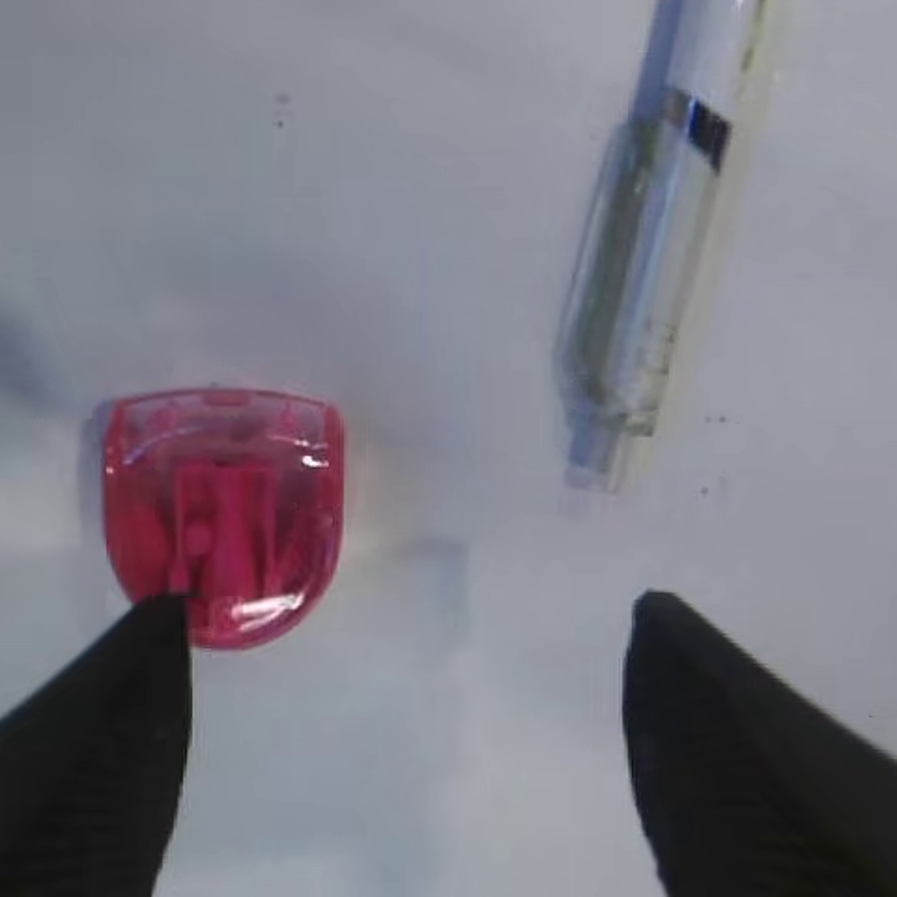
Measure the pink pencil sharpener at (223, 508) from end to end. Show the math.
Actual span ~ 4.0 cm
Edges: (223, 389), (223, 649)
Span in pixels = 649 - 389 = 260 px
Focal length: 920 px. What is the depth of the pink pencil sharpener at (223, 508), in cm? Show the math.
Depth = focal length * actual span / span in pixels = 920 * 4.0 / 260 = 14.2 cm
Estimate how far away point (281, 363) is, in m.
0.150
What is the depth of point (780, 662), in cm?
17.2
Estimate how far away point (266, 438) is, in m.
0.142
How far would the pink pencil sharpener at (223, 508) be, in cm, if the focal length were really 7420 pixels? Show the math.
Depth = focal length * actual span / span in pixels = 7420 * 4.0 / 260 = 114.2 cm
